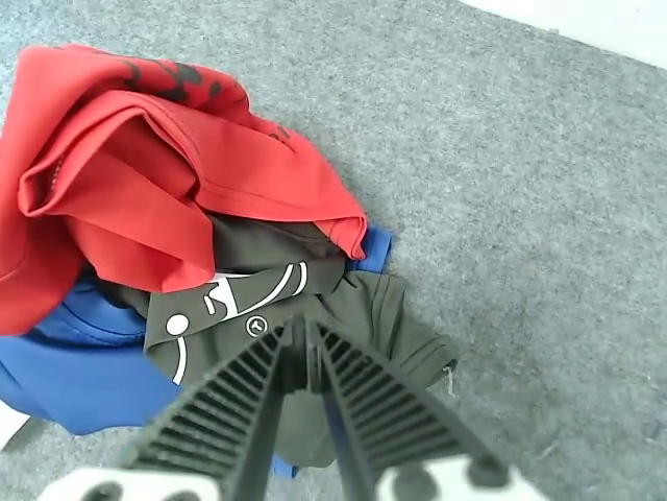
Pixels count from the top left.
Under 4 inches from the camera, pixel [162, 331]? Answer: No.
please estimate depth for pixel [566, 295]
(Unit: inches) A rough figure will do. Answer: ~14 inches.
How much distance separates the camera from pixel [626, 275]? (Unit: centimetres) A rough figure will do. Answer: ~35 centimetres.
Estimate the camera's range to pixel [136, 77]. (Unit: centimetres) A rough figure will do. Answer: ~19 centimetres.
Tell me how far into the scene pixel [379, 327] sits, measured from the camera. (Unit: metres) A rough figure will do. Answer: ~0.30 metres.
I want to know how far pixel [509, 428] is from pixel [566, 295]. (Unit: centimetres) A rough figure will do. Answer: ~10 centimetres.
